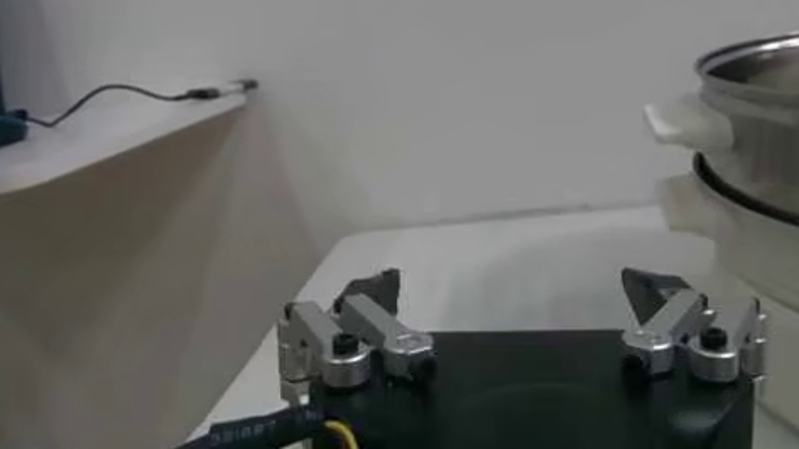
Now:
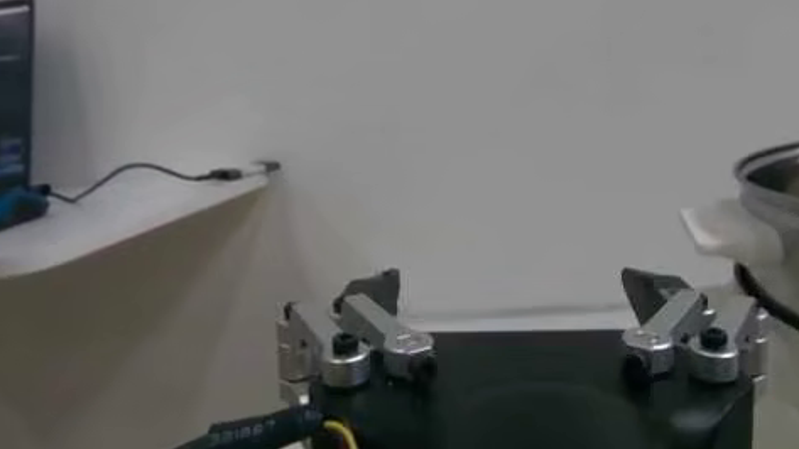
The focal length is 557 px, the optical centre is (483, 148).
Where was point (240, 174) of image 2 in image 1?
[218, 93]
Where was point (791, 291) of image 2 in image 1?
[741, 173]
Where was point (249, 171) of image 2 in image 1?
[226, 90]
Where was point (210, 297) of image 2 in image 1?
[199, 215]
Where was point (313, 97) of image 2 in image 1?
[284, 12]
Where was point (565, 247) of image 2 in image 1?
[540, 153]
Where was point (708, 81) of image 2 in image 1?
out of view
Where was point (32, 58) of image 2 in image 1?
out of view
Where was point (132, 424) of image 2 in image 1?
[137, 336]
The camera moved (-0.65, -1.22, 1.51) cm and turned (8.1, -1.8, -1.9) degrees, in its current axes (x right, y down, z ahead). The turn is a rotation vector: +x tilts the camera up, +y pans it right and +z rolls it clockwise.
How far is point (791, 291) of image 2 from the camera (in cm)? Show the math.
Same point in image 1: (741, 173)
Lens distortion: small
Corrected for the turn = (741, 173) rotated by (-8.1, 1.8, 1.9) degrees = (765, 263)
Shift in y = 263 − 291 = -28 px
Pixels from centre = 263 − 148 = 115 px
Depth = (focal length × move down − pixels from centre × move ahead) / shift = (557 × (-1.22) − 115 × 1.51) / (-28) = (-679.54 − 173.65) / (-28) = -853.19 / (-28) = 30.5 cm
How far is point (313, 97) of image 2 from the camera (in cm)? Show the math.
Same point in image 1: (284, 12)
Lens distortion: small
Corrected for the turn = (284, 12) rotated by (-8.1, 1.8, 1.9) degrees = (311, 88)
Shift in y = 88 − 97 = -9 px, too small to triangulate
Depth by eye ≈ 69.7 cm
